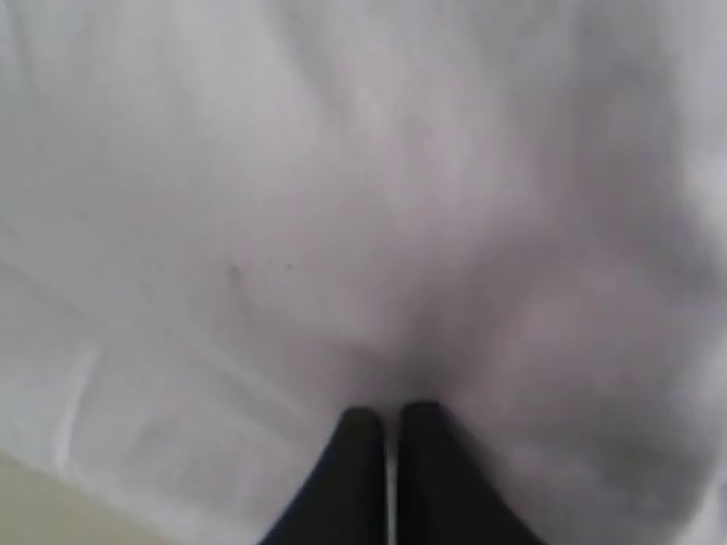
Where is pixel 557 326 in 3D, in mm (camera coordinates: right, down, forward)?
(29, 8, 114)

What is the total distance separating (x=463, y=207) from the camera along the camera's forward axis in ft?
0.38

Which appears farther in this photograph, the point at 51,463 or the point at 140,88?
the point at 51,463

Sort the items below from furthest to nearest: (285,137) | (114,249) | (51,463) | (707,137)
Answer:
(51,463) → (114,249) → (285,137) → (707,137)

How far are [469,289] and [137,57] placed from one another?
68mm

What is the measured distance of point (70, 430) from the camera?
0.18 metres

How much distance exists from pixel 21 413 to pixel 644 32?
16.2 cm

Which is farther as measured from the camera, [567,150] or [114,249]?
[114,249]

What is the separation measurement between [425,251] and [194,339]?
0.05m

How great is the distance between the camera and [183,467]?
167 millimetres

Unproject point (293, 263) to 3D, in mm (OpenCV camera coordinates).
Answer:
(-12, -1, 132)

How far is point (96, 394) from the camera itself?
0.17m

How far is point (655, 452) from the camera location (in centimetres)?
11.3

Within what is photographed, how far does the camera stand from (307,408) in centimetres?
14.3

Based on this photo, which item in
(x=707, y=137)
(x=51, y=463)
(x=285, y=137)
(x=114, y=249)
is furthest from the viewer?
(x=51, y=463)

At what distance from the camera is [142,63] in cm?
13.2

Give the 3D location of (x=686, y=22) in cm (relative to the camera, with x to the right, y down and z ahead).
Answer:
(3.9, -3.0, 9.2)

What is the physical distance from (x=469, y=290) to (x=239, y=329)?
0.152 ft

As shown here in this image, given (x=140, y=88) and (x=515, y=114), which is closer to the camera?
(x=515, y=114)

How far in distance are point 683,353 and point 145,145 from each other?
0.310 feet

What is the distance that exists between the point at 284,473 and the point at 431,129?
0.08 m

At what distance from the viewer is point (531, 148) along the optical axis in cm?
10.7

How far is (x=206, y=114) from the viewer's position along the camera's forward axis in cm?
12.9
